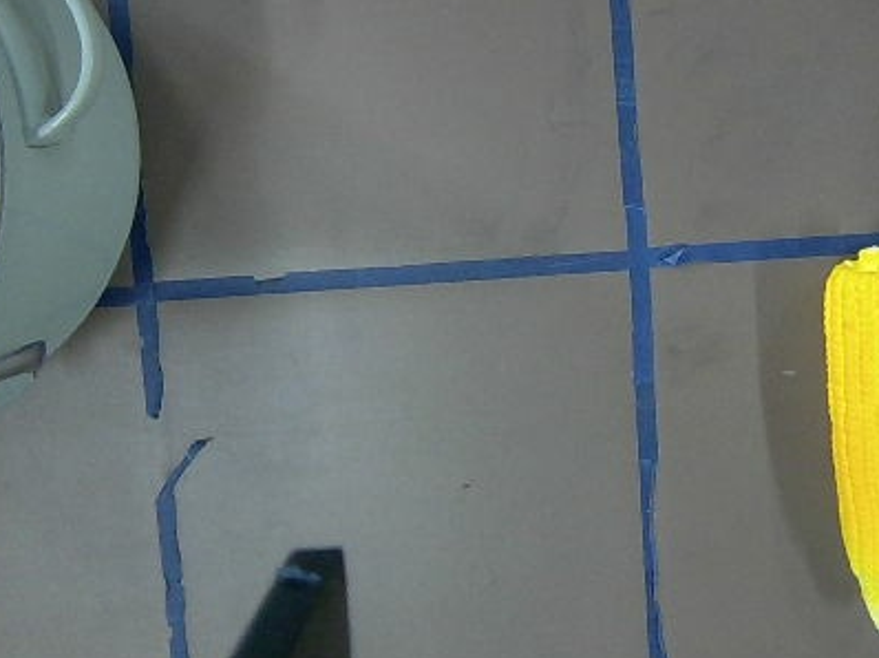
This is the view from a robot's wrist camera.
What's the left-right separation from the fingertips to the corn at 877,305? 4.8 in to the right, approximately.
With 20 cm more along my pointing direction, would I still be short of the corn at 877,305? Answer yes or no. Yes.
